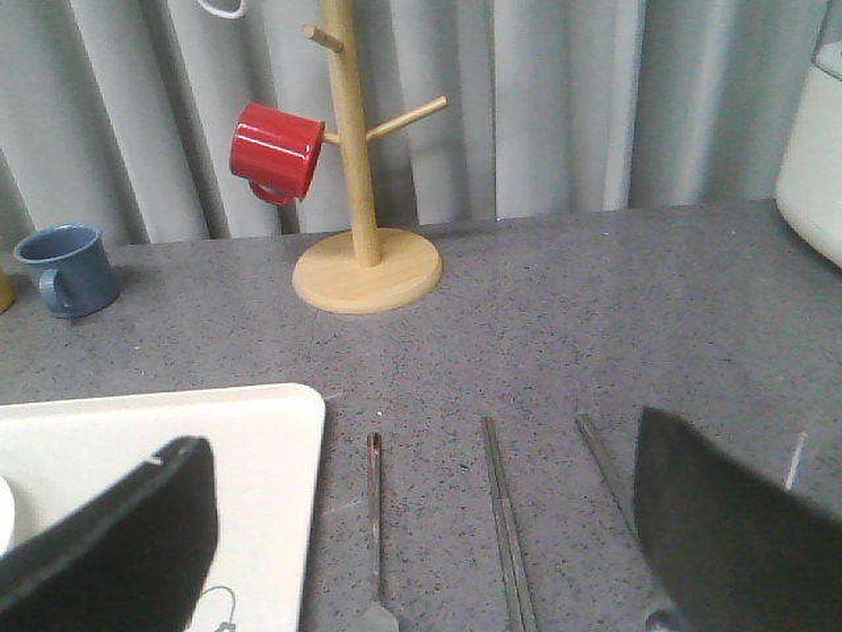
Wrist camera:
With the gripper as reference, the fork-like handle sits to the left.
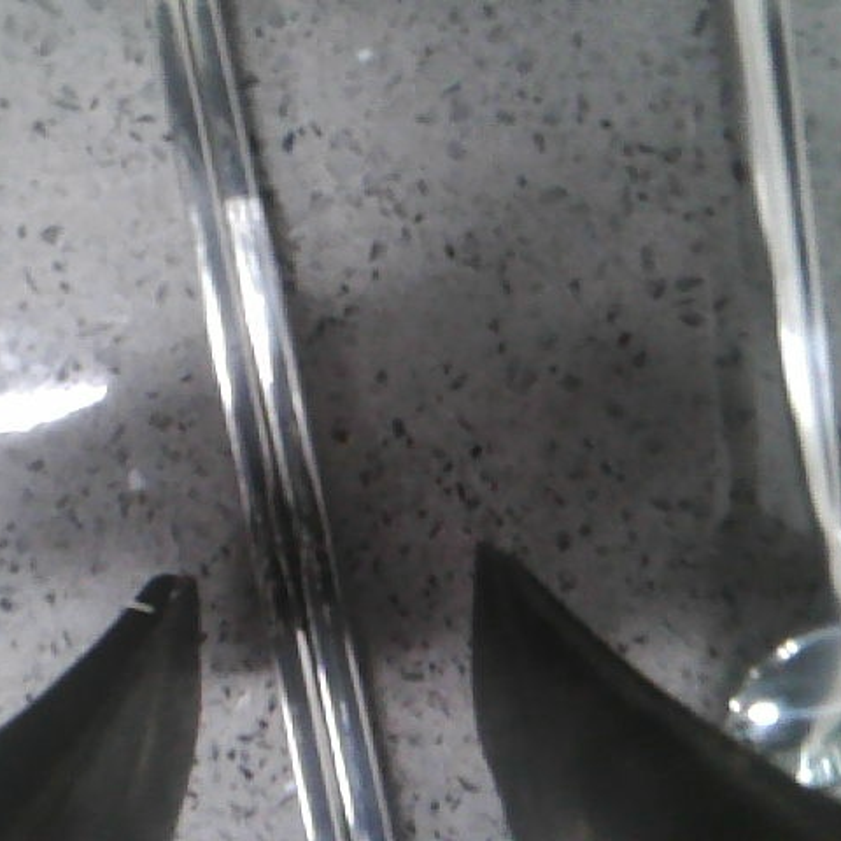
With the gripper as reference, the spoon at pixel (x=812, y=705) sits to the right.
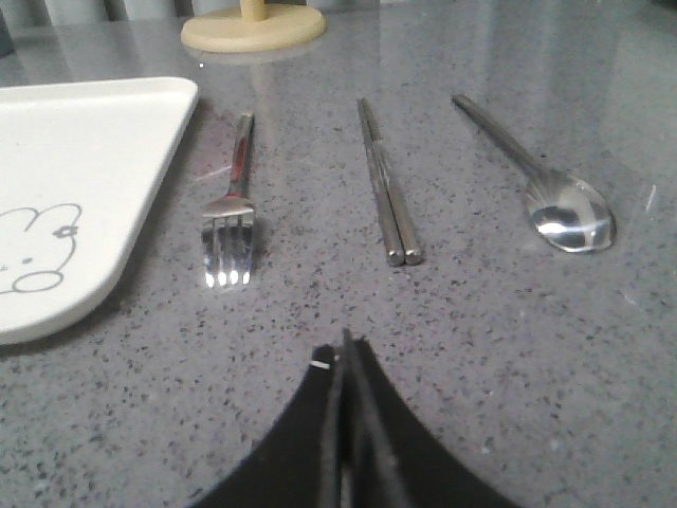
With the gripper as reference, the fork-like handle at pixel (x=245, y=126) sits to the left.
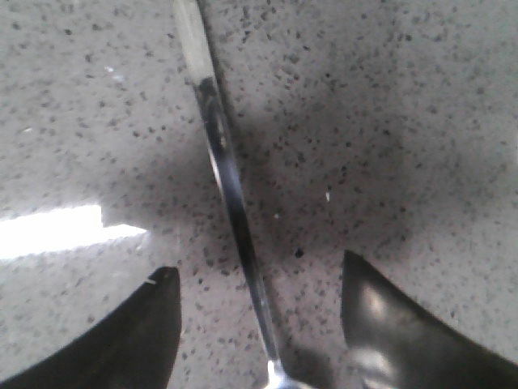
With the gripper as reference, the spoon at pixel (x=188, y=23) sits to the left.
